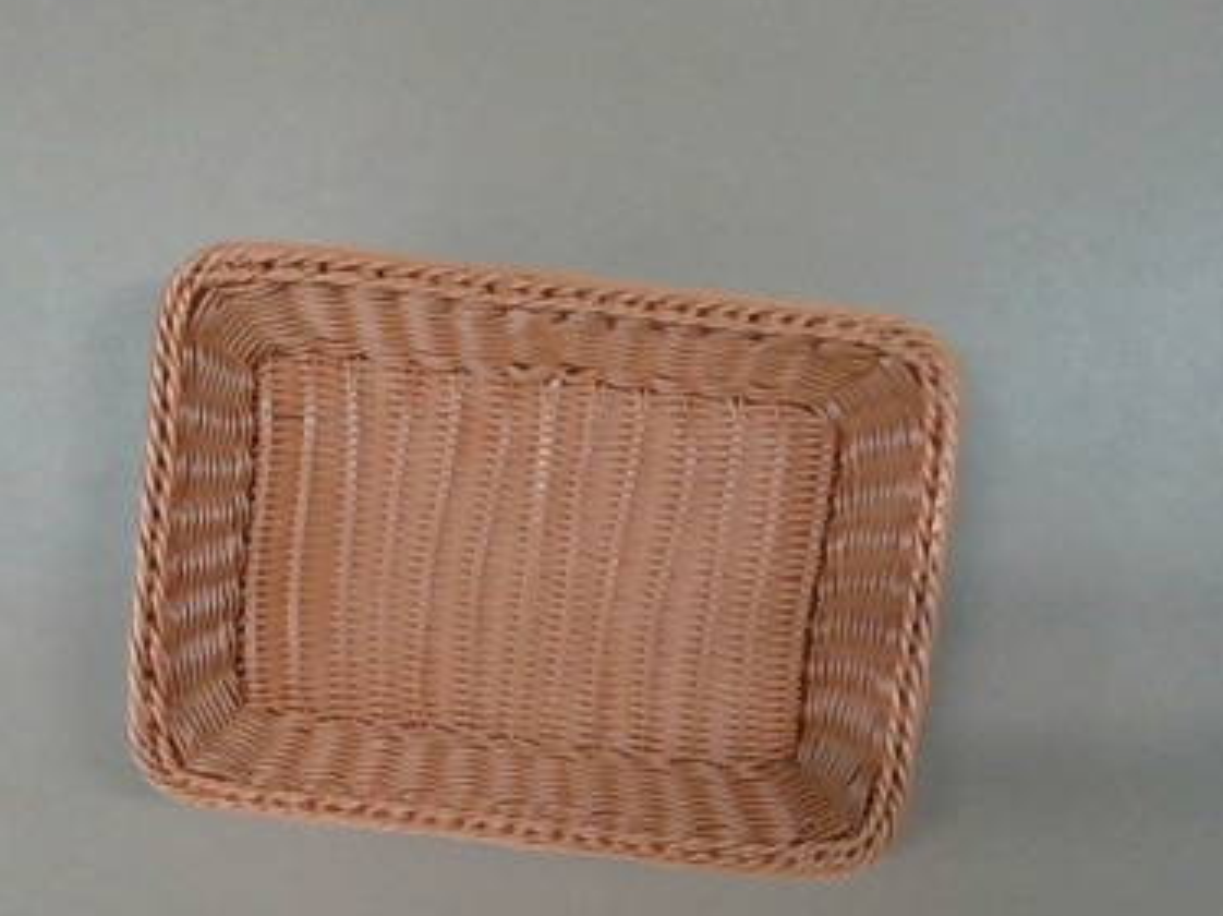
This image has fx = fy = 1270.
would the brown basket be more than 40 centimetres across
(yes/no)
no

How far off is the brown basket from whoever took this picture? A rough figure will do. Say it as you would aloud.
sixty centimetres

